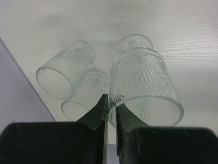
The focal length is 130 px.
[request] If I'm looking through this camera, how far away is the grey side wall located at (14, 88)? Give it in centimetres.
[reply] 40.6 cm, roughly.
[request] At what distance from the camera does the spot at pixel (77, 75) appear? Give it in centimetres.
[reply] 21.9 cm from the camera.
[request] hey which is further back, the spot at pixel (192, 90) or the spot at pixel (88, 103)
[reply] It's the spot at pixel (192, 90).
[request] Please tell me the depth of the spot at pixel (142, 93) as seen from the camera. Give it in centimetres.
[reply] 10.9 cm from the camera.
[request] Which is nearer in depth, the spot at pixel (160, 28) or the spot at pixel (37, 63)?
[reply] Looks like the spot at pixel (160, 28).
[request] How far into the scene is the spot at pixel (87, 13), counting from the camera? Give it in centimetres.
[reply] Maybe 24.2 cm.
